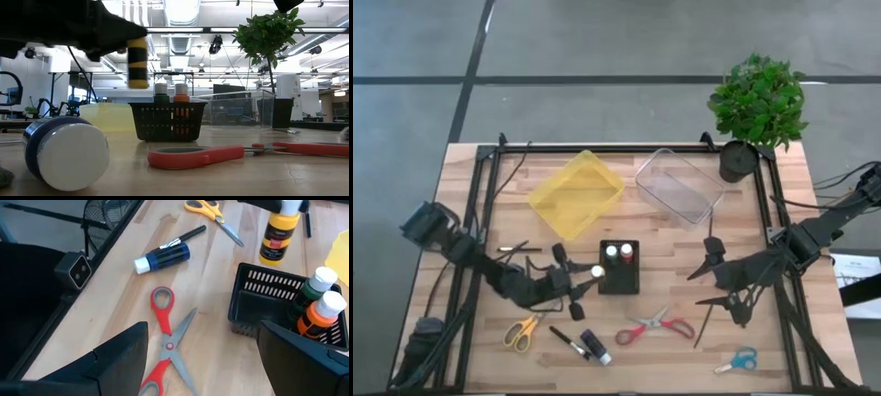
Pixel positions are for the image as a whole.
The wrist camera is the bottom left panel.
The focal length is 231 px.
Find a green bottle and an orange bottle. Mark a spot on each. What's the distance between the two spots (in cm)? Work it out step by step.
Green bottle: at (312, 287), depth ≈ 29.9 cm
Orange bottle: at (320, 313), depth ≈ 27.6 cm
Difference across the image ≈ 3.3 cm
Depth difference = 29.9 - 27.6 = 2.3 cm
Total distance = √(difference across the image² + depth difference²) = √(3.3² + 2.3²) = 4.0 cm
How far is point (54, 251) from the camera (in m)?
0.668
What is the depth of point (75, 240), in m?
1.689
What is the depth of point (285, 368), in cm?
8.7
